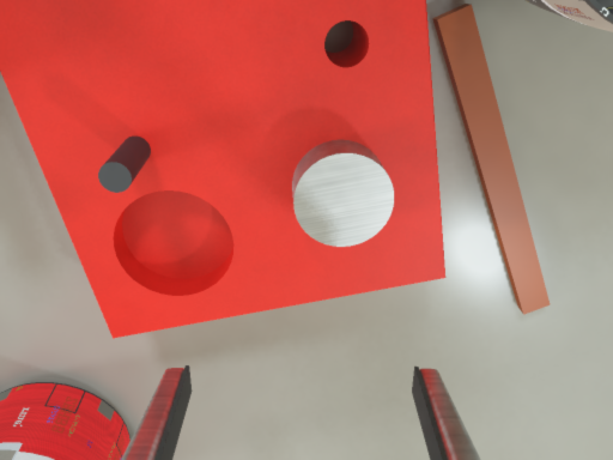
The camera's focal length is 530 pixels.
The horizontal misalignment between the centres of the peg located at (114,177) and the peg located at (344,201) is 2.7 inches.
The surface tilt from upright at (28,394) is 0 degrees.
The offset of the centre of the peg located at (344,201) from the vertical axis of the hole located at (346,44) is 1.8 inches.
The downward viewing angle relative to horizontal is 64 degrees.
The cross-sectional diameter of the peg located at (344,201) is 1.3 inches.
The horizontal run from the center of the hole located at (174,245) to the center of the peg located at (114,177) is 1.5 inches.
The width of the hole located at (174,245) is 1.7 inches.
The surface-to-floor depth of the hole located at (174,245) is 0.5 inches.
